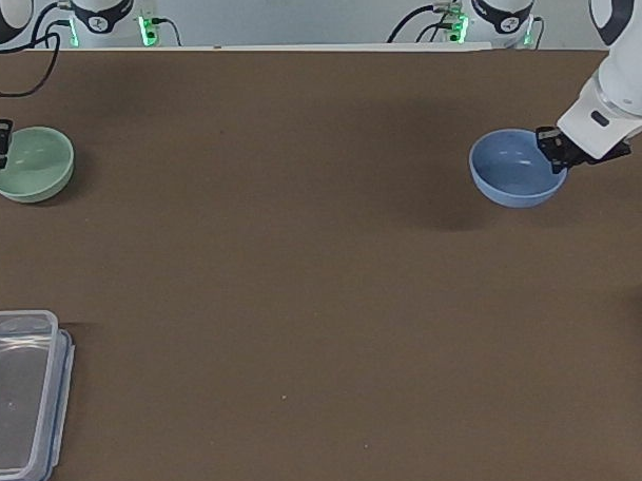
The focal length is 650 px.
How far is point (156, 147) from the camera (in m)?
1.108
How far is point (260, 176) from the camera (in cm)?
107.6
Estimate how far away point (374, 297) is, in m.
0.951
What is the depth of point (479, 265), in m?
0.990
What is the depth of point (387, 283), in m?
0.967
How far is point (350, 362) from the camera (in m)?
0.897
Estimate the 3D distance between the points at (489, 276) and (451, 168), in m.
0.207
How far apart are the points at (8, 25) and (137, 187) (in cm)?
33.4
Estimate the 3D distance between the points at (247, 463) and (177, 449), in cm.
9.1
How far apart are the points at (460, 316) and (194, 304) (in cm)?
38.7
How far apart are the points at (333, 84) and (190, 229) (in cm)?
39.0
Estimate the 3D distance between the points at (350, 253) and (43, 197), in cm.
48.5
